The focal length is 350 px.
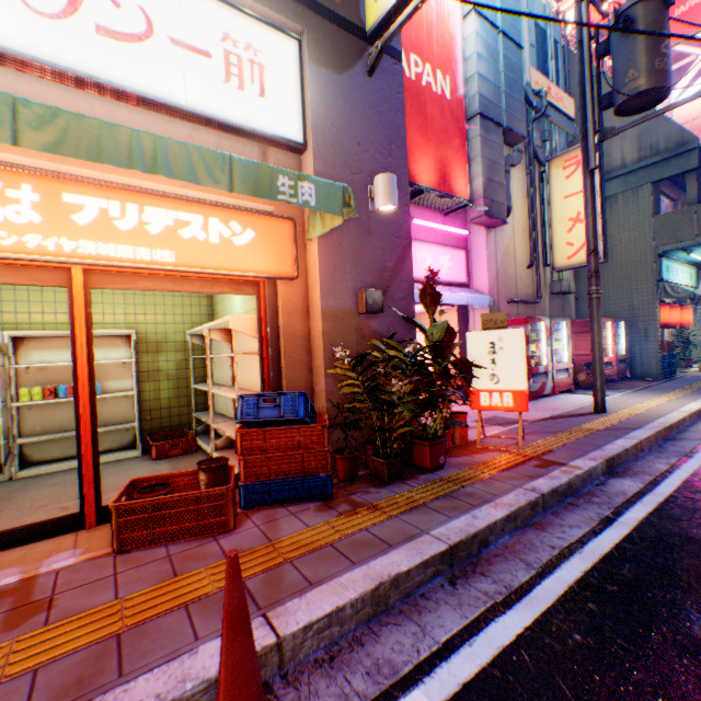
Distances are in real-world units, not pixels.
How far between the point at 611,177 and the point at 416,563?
50.4ft

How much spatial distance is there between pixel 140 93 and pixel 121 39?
465mm

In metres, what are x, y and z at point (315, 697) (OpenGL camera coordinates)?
(-0.17, -1.72, -1.74)

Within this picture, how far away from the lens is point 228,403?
19.5ft

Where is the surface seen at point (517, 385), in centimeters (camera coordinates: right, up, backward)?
(238, -49, -500)

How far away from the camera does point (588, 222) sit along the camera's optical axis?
687 centimetres

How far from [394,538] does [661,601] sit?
1.73m

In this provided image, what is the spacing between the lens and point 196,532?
9.63 ft

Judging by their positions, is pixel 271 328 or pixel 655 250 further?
pixel 655 250

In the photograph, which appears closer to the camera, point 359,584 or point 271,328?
point 359,584

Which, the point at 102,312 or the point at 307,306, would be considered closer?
the point at 307,306

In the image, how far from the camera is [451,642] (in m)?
2.03

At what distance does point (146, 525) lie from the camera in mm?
2824

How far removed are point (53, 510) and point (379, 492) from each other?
134 inches

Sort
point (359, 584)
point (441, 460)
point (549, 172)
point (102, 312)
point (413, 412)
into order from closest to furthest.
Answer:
point (359, 584)
point (413, 412)
point (441, 460)
point (102, 312)
point (549, 172)

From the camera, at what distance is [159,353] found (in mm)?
6215

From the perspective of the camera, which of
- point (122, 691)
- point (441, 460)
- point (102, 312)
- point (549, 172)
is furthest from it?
point (549, 172)

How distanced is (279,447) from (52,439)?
419 cm

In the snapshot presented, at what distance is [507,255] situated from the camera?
988cm

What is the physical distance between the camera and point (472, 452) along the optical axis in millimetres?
4824

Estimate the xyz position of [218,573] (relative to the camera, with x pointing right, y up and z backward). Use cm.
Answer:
(-92, -155, -244)

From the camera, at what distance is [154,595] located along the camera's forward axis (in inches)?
88.0

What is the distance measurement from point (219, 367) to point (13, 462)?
3036mm
